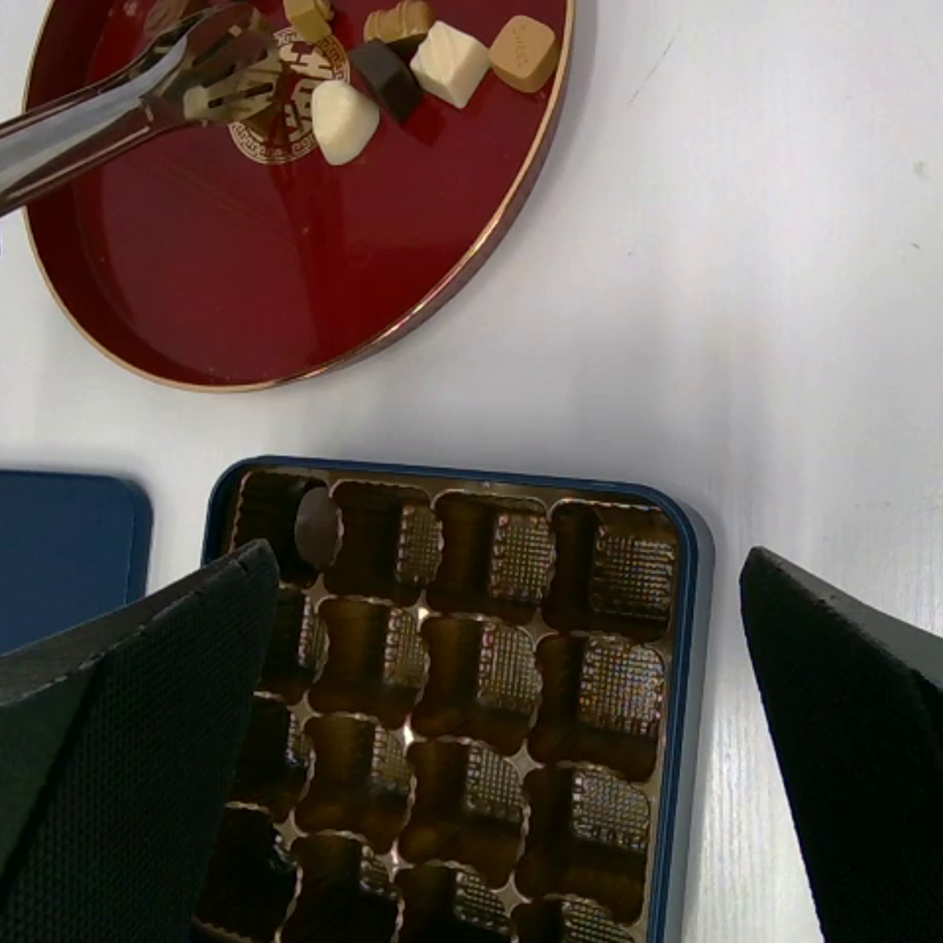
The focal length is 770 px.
Input: If you covered the left half of this photo with your hand, would most of the lacquer-red plate at (222, 260) still be visible?
Output: no
Input: Suppose the matte navy lid stays put and the gripper edges left from the camera's view. Does the gap between them shrink?
Output: yes
